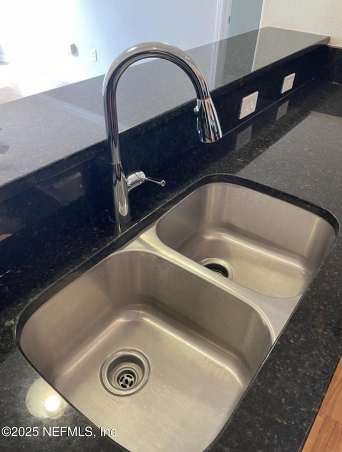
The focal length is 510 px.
the drain strainer at <125, 372> physical width:
10.8 cm
the faucet handle lever at <141, 180> width estimate:
2.9 cm
width across the chrome faucet:
22.0 cm
bigger one among the sink basin at <249, 237> and the chrome faucet:
the sink basin
the sink basin at <249, 237> observed depth:
138.7 cm
